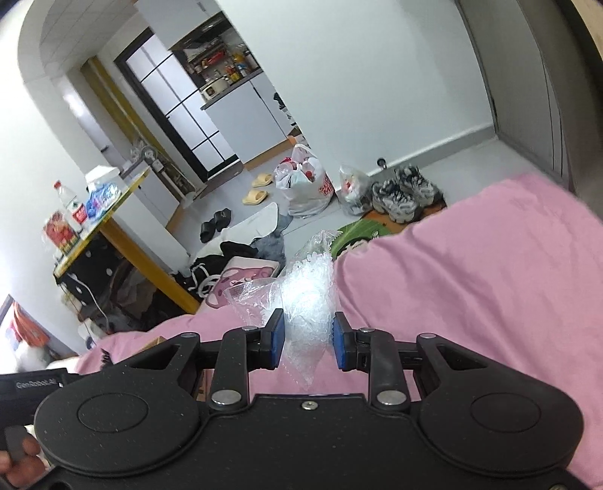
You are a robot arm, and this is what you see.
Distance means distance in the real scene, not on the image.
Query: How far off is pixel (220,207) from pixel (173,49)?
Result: 159.6 centimeters
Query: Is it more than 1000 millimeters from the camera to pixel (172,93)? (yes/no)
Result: yes
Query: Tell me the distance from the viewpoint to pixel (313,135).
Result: 121.0 centimeters
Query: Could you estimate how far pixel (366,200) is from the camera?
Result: 118.1 centimeters
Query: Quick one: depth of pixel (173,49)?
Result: 185.6 centimeters
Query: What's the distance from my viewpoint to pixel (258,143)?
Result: 233.7 centimeters
